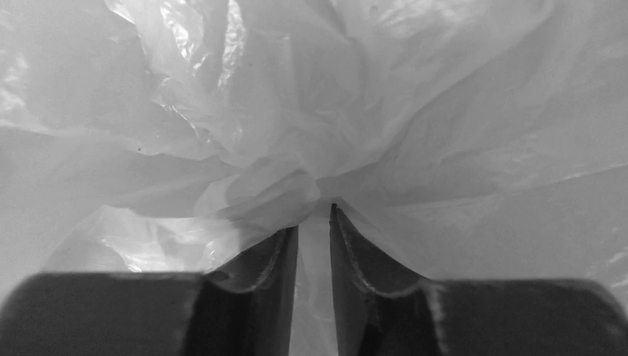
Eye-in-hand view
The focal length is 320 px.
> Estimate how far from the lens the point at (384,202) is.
Its depth is about 15.9 centimetres.
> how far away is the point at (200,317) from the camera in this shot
Looks like 3.4 centimetres.
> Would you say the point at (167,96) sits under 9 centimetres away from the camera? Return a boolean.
false
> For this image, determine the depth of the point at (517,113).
Depth: 14.4 centimetres.
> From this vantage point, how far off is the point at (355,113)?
The point at (355,113) sits about 14.8 centimetres away.
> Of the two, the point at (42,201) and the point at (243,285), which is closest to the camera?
That would be the point at (243,285).
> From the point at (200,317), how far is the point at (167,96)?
Approximately 15.3 centimetres.
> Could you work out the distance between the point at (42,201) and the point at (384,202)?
Close to 19.1 centimetres.
